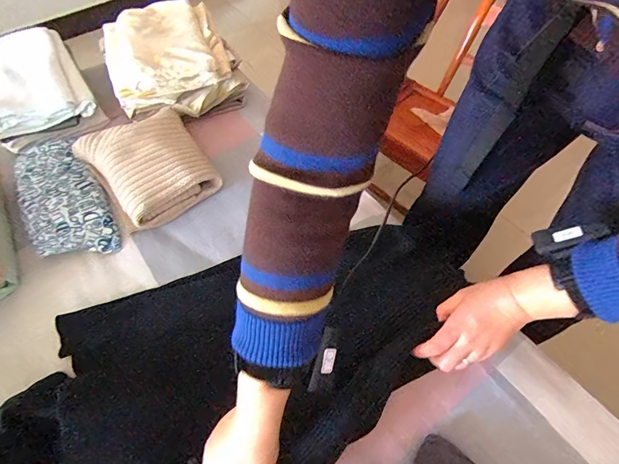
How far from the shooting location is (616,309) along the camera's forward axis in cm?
36.8

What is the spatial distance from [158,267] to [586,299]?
1.755ft

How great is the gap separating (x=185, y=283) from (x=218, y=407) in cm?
18.4

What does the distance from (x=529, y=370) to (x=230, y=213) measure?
1.598 ft

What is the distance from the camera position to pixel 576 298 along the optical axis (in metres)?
0.388

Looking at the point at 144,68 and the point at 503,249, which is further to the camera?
the point at 503,249

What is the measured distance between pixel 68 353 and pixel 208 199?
0.311 meters

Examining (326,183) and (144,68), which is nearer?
(326,183)

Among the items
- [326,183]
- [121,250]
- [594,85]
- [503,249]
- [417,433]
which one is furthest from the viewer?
[503,249]

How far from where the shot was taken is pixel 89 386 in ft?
1.484

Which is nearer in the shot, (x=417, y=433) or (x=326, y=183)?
(x=326, y=183)

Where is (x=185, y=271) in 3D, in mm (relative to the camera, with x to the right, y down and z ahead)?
(-192, 61, 564)

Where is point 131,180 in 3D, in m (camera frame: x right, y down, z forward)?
(-0.295, -0.085, 0.596)

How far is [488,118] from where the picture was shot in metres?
0.555

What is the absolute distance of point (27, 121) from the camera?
64.1 centimetres

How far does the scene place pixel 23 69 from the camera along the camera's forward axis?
2.343 feet

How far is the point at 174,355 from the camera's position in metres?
0.489

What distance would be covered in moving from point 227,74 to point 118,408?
0.612 m

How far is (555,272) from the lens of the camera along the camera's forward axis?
40.7 cm

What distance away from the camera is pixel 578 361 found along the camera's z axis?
1.513 metres

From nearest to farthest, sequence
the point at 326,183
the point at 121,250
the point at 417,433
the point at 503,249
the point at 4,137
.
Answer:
the point at 326,183 < the point at 417,433 < the point at 121,250 < the point at 4,137 < the point at 503,249

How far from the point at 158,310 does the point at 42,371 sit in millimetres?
169

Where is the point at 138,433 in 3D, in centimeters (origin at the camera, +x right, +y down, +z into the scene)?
(-20.7, 24.3, 43.7)
